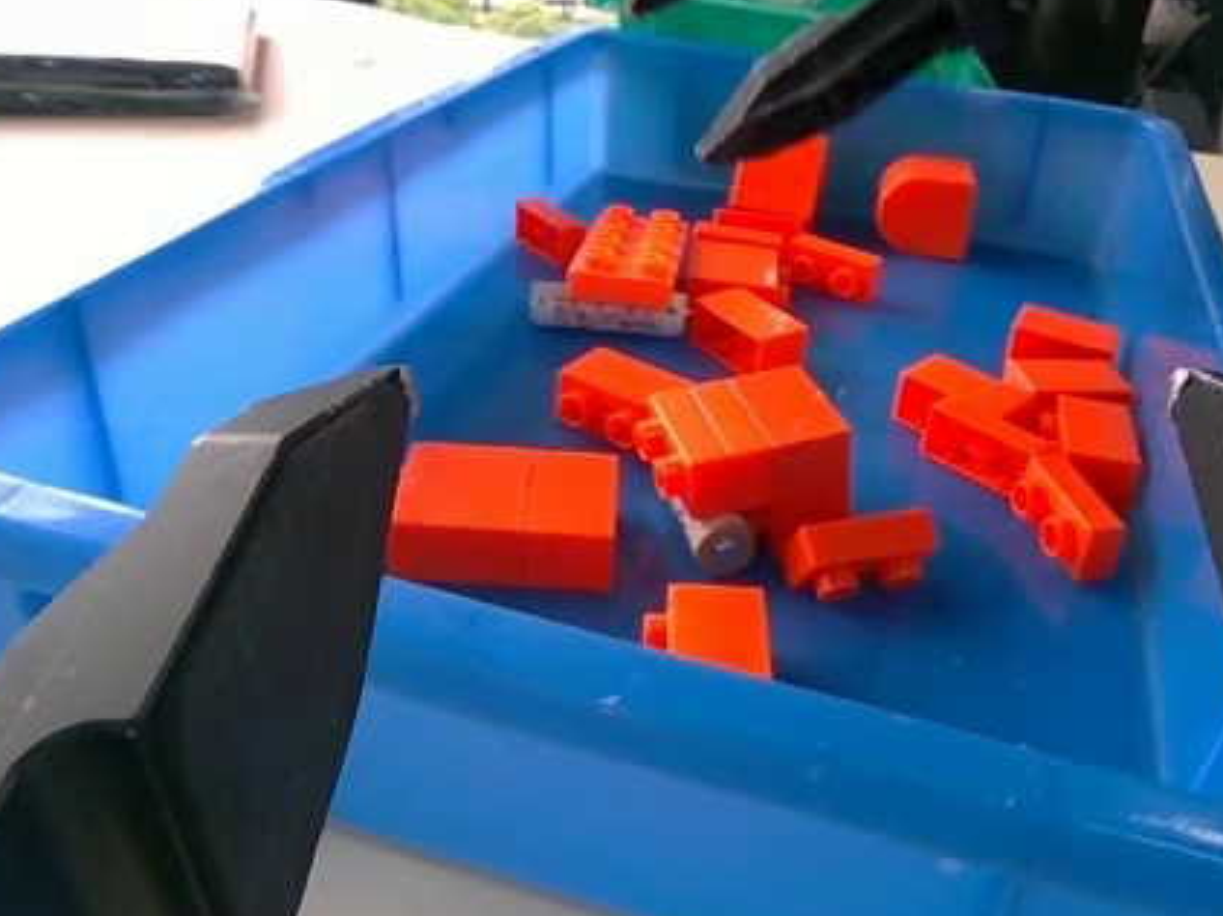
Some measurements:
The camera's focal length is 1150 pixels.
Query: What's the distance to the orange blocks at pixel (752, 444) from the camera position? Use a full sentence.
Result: In camera coordinates, the orange blocks at pixel (752, 444) has a depth of 9.5 in.
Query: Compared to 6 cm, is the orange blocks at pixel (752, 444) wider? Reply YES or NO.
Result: NO
